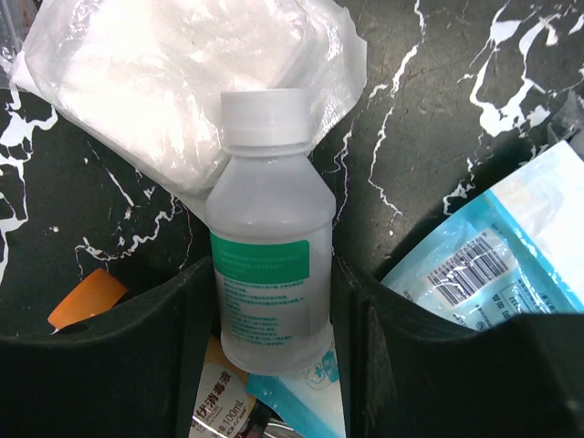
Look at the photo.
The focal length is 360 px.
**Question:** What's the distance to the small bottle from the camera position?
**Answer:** Around 111 mm

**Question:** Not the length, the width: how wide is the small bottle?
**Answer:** Around 41 mm

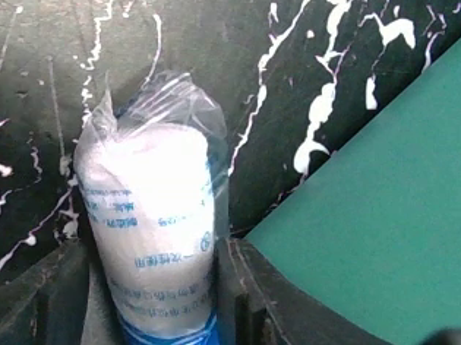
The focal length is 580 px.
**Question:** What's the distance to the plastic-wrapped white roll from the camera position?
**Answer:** Around 124 mm

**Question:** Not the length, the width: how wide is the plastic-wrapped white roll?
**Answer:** Around 28 mm

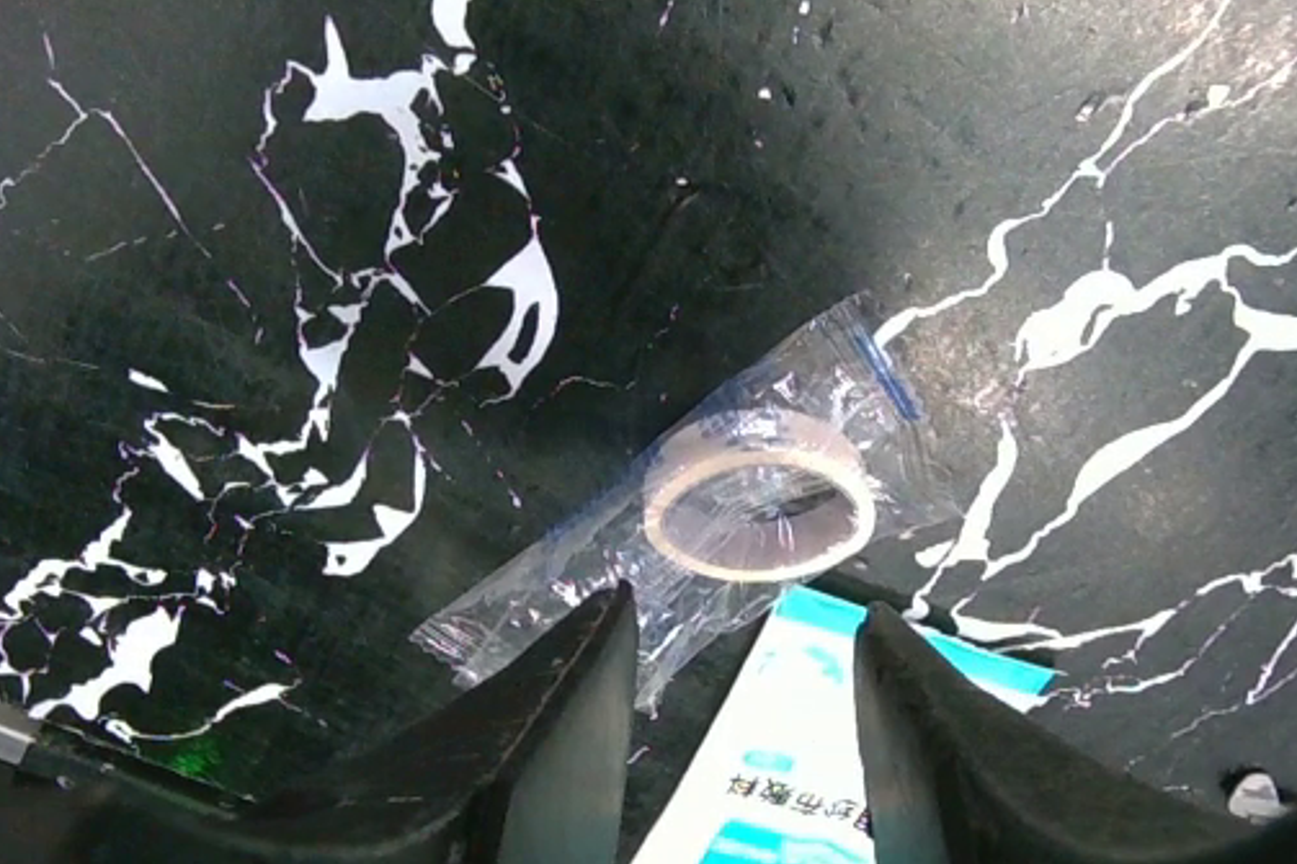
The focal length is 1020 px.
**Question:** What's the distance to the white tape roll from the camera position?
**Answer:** Around 165 mm

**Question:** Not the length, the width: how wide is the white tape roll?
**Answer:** Around 37 mm

